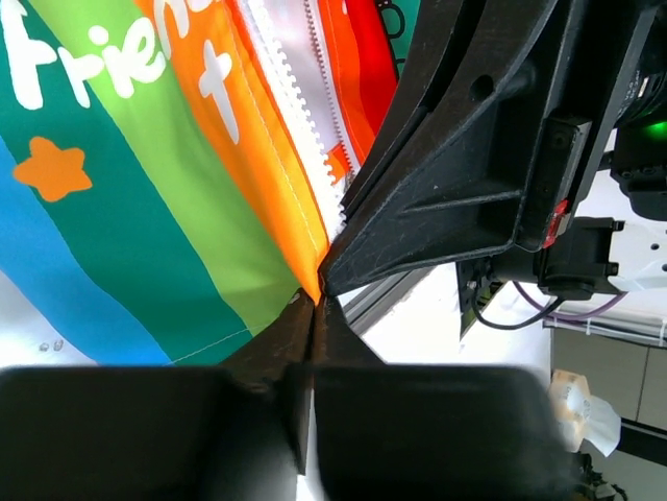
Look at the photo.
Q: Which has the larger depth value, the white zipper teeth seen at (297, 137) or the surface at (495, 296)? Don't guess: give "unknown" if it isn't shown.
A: The surface at (495, 296)
